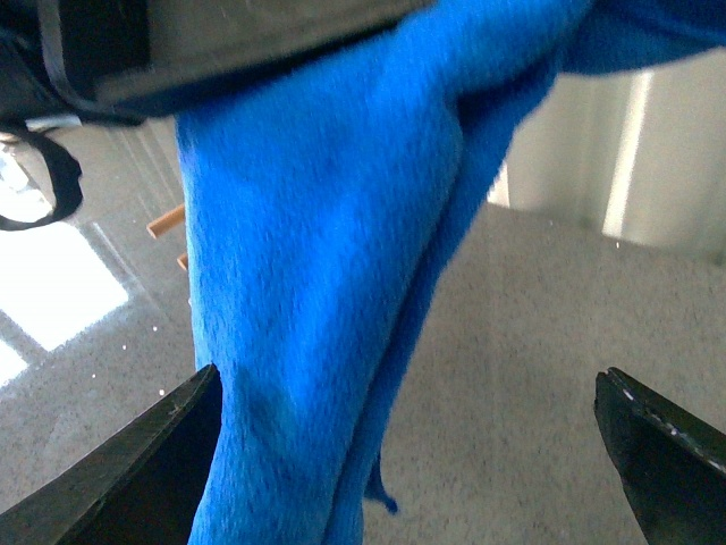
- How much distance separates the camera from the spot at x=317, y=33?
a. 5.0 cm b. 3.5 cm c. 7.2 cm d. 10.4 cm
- d
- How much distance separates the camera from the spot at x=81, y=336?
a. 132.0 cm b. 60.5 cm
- b
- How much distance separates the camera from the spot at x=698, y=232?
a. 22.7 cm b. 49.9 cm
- b
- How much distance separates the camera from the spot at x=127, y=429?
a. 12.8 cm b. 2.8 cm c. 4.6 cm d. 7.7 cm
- d
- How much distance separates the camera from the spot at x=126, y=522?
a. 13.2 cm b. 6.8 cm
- b
